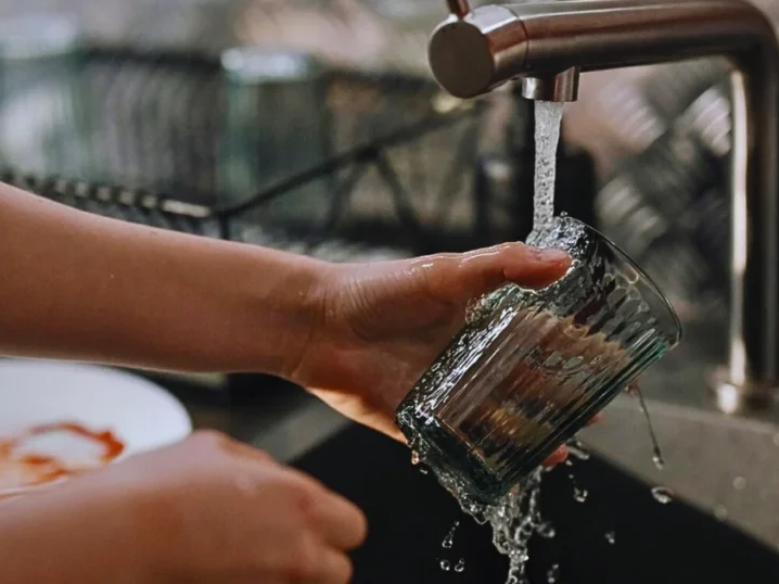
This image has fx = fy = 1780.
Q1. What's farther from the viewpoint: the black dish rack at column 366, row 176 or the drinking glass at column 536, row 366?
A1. The black dish rack

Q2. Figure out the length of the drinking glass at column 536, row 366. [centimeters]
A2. 9.6 centimeters

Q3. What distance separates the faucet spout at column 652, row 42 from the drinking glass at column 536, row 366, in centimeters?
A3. 12.8 centimeters

